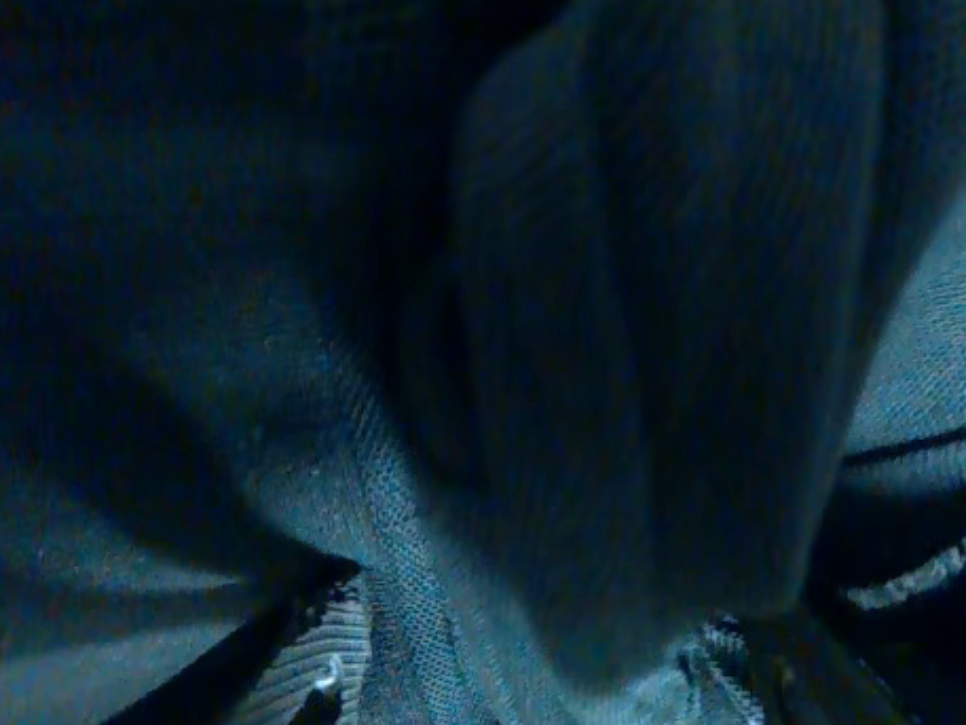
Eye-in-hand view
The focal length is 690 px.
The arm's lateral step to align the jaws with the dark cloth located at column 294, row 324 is 2.8 centimetres to the left.
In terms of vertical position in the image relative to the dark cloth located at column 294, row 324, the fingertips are further down.
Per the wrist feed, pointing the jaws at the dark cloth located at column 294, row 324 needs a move up.
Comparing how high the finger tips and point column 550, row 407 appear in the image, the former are lower.
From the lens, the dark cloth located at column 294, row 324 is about 7.5 centimetres away.
